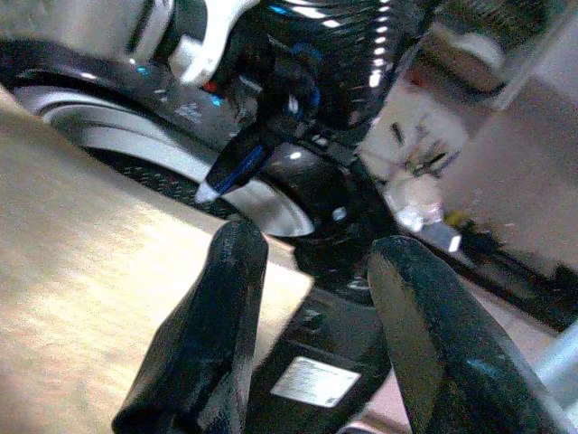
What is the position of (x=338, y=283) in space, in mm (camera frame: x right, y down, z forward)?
(42, 60, 313)

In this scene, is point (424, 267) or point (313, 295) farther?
point (313, 295)

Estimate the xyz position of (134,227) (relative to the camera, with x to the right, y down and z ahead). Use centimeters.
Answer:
(-10.5, 1.0, 24.8)

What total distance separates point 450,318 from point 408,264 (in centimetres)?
1.9

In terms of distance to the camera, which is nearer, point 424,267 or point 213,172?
point 424,267

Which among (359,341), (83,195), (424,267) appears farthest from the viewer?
(359,341)

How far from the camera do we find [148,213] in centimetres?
24.6

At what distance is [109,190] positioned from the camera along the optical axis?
0.238 metres

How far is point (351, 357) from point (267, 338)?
83 millimetres

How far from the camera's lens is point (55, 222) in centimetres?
23.8

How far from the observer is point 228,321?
0.064 meters

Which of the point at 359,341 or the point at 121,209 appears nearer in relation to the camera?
the point at 121,209

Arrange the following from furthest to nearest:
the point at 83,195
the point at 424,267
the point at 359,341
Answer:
the point at 359,341, the point at 83,195, the point at 424,267

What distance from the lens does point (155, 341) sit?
66mm

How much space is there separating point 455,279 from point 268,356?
25.4cm

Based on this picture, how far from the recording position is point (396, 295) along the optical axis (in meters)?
0.084

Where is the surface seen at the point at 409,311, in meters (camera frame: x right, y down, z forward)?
(0.025, 0.020, 0.075)

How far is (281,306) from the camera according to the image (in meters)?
0.285

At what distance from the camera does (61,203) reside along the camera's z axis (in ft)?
0.773

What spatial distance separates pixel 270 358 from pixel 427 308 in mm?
260

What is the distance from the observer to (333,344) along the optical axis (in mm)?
313

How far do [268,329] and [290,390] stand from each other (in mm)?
77
